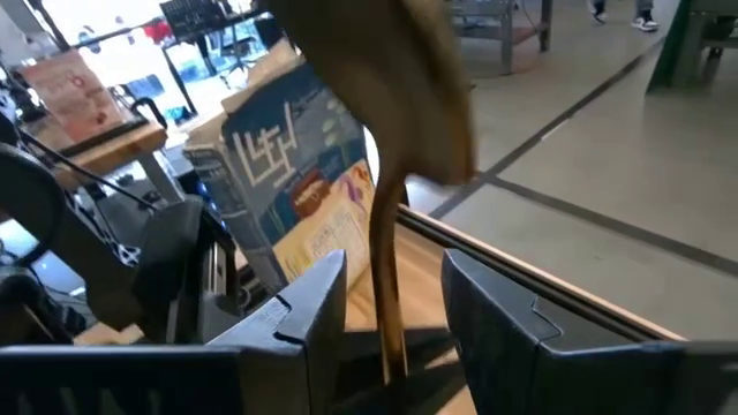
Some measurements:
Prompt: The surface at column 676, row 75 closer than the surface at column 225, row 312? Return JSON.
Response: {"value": false}

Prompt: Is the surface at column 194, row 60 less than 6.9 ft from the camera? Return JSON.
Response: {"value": false}

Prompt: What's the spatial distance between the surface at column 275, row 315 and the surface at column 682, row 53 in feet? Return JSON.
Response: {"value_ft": 9.5}

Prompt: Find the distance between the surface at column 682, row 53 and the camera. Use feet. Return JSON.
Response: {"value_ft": 7.0}

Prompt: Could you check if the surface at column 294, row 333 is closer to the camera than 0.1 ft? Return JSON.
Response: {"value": false}

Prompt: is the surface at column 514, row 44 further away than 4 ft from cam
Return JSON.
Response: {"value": true}

